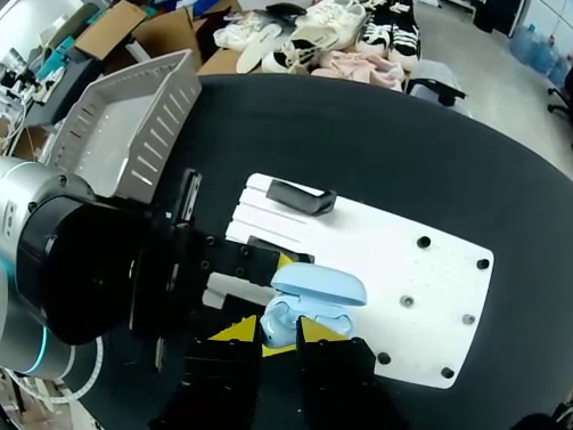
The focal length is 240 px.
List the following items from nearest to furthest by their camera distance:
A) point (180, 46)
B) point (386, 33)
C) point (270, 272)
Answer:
point (270, 272) < point (386, 33) < point (180, 46)

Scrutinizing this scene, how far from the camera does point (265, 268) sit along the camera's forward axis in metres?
0.127

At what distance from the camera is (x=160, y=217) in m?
0.134

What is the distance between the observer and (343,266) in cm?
22.5

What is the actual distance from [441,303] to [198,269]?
0.225 meters

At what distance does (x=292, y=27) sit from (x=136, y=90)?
0.554m

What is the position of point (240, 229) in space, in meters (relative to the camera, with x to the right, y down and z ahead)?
(-0.049, 0.016, 0.256)

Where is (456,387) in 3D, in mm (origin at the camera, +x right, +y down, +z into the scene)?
(196, 191, 167)

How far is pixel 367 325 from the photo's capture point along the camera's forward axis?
20.5 cm

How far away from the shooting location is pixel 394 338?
0.640ft

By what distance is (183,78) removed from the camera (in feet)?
0.960

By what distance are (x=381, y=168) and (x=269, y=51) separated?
0.579 meters

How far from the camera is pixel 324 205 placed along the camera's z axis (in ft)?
0.713

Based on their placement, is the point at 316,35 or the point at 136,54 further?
the point at 136,54

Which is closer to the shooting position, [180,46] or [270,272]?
[270,272]

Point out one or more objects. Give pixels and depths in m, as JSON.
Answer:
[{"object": "case", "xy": [303, 310], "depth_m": 0.104}]

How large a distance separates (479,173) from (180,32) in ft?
4.837

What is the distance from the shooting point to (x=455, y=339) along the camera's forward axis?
179 mm
